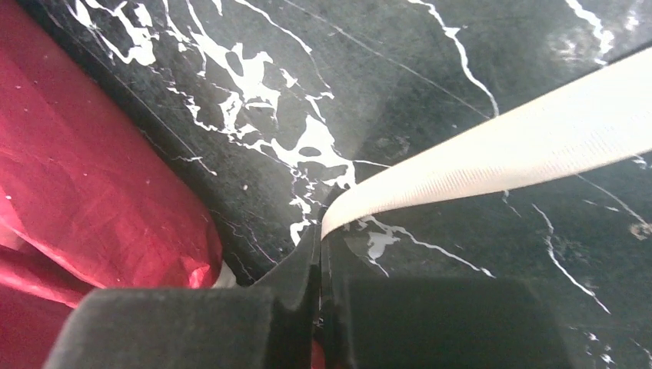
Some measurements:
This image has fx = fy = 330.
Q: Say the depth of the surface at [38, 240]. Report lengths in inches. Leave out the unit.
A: 4.6
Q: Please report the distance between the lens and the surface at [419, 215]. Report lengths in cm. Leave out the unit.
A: 12.9
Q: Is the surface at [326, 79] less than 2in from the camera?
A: no
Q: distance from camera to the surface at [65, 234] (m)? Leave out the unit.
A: 0.121
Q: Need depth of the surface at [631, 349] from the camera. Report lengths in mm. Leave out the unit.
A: 126
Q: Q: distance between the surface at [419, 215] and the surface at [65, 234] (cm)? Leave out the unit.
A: 13.2
